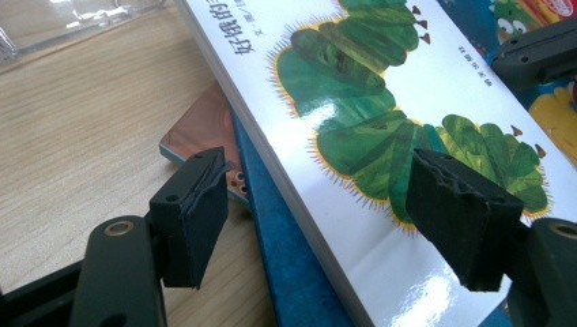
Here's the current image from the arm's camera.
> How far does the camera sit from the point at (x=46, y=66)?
about 13.3 centimetres
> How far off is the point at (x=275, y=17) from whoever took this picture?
about 11.2 centimetres
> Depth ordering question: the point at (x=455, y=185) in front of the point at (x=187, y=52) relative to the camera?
yes
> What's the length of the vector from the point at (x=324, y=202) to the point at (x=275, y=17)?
about 7.3 centimetres
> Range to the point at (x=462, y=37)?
about 15.3 centimetres
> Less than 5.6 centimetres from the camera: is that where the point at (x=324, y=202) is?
no
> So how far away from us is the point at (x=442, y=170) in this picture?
about 7.9 centimetres
